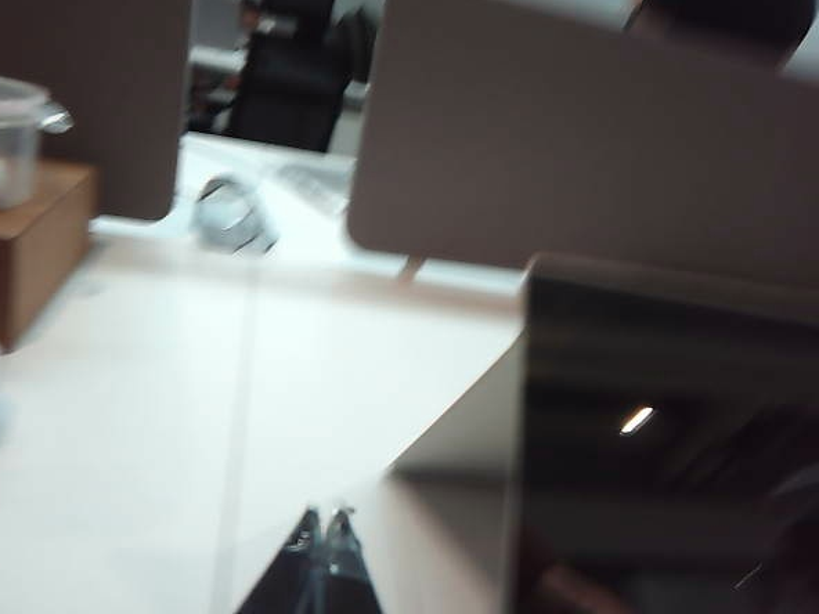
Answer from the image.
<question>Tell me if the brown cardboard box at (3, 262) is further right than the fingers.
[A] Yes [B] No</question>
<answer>B</answer>
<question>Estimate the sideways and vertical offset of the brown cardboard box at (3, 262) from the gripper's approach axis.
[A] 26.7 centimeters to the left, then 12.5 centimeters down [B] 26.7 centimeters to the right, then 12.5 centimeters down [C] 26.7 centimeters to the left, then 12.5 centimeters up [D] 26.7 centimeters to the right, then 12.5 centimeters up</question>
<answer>A</answer>
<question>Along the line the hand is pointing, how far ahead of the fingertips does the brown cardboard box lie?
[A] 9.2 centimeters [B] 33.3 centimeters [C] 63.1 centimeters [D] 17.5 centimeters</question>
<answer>B</answer>
